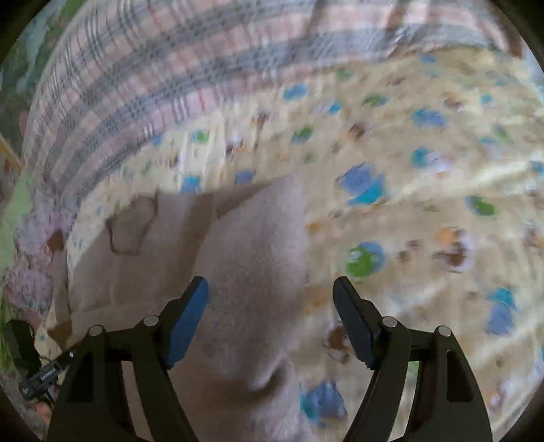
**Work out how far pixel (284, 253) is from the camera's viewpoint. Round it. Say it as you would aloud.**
fourteen centimetres

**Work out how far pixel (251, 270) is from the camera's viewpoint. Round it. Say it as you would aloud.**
fourteen centimetres

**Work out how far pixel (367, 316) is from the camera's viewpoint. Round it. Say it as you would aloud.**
seven centimetres

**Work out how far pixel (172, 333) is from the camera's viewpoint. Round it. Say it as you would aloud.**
seven centimetres

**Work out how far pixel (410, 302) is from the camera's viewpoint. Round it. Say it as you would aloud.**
nine centimetres

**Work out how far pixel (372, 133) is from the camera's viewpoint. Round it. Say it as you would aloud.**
fifteen centimetres

